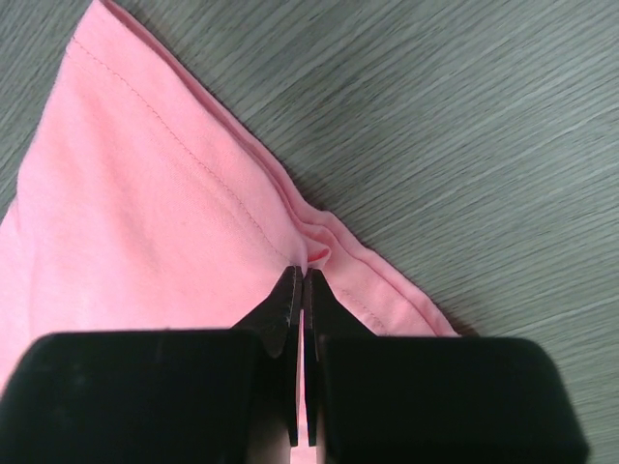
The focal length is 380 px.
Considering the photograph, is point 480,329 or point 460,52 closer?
point 460,52

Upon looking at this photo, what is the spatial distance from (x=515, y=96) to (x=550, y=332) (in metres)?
0.097

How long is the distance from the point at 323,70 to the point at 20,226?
0.160 m

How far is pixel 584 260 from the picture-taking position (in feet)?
0.456

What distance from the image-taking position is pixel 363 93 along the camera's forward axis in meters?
0.130

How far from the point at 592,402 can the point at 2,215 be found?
294 mm

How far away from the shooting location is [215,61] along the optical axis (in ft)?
0.444

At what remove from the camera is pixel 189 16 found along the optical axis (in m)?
0.130

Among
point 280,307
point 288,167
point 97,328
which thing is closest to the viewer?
point 280,307

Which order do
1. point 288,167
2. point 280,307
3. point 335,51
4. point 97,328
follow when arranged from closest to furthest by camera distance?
point 280,307 < point 335,51 < point 288,167 < point 97,328

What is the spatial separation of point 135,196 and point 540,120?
15.6 cm

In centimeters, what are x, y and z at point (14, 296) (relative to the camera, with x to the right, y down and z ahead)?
(-16.1, 3.5, 20.3)

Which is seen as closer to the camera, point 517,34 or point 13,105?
point 517,34

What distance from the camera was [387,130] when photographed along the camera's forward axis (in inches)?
5.25

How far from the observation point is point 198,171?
151 millimetres

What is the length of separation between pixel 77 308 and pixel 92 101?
0.358 ft

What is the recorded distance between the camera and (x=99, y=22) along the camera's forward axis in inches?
5.29

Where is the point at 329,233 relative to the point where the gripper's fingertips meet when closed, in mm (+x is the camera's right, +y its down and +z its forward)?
(10, -17, 2)

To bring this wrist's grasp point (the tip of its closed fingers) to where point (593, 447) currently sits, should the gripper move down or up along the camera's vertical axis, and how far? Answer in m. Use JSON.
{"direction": "down", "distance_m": 0.083}

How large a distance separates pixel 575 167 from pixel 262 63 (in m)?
0.113

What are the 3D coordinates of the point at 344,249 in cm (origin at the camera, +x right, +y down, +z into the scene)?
(1.4, 0.7, 15.5)

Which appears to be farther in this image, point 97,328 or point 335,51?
point 97,328

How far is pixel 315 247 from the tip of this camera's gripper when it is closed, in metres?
0.013

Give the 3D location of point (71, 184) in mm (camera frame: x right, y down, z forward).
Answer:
(-104, -21, 163)

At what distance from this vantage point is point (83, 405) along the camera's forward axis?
3.1cm

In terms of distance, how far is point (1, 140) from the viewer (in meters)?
0.170

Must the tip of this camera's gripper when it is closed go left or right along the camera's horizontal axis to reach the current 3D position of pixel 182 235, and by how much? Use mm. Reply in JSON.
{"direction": "left", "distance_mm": 53}
